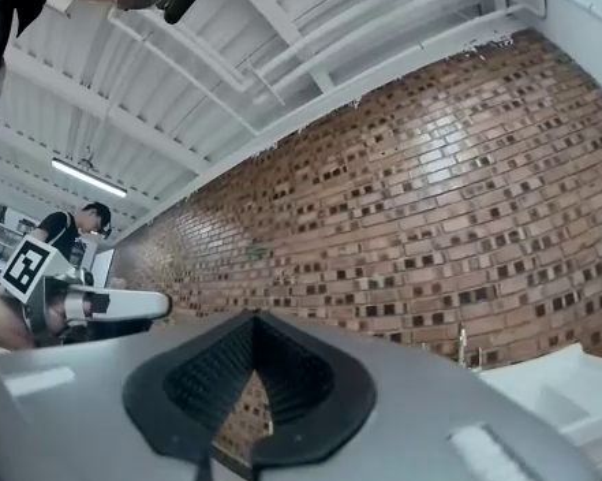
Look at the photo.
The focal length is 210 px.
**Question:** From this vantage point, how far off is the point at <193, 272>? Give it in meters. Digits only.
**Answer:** 1.76

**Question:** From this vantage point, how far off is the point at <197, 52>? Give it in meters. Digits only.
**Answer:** 0.91

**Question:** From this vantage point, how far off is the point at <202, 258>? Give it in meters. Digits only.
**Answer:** 1.73

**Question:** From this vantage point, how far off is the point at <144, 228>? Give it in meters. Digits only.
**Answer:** 3.11

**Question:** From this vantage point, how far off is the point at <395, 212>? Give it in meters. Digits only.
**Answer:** 0.99

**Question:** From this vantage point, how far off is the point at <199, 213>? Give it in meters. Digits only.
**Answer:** 2.01

